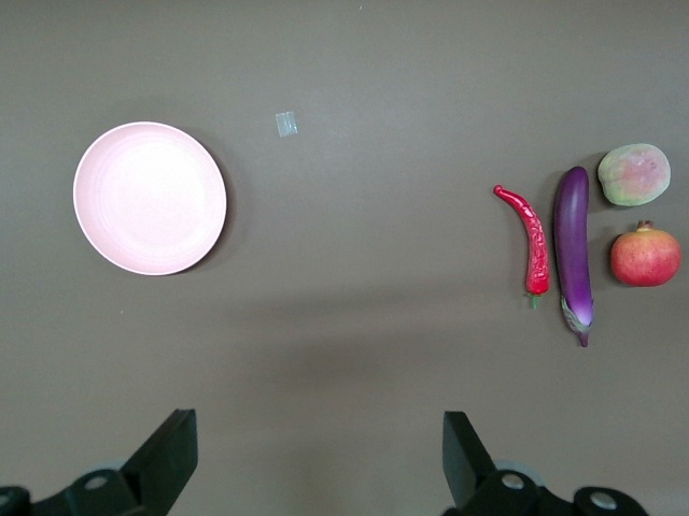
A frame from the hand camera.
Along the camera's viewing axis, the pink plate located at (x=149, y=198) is 55.7 cm out.
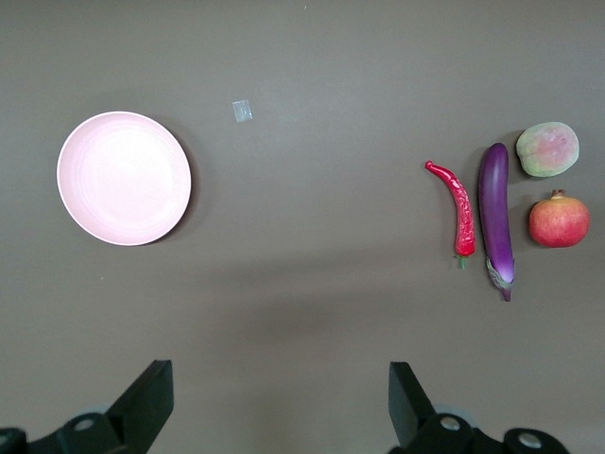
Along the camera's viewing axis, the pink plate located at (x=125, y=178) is 55.9 cm out.
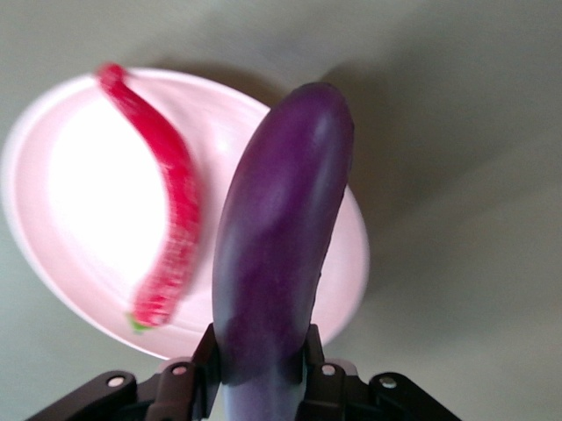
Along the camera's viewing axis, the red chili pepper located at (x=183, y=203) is 18.3 cm out.
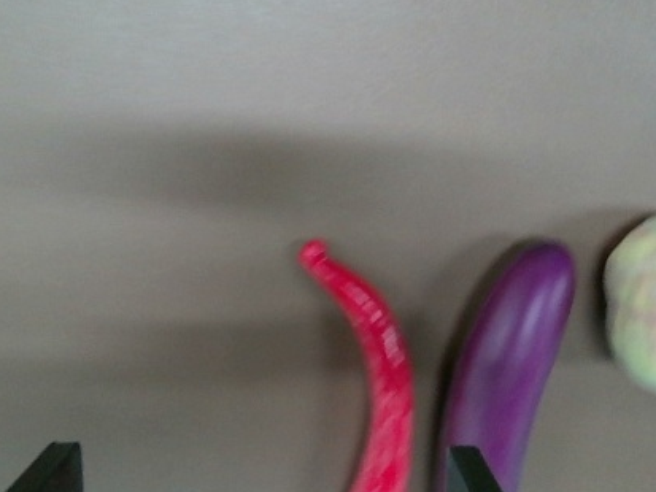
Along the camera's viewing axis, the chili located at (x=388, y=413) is 28.3 cm out.
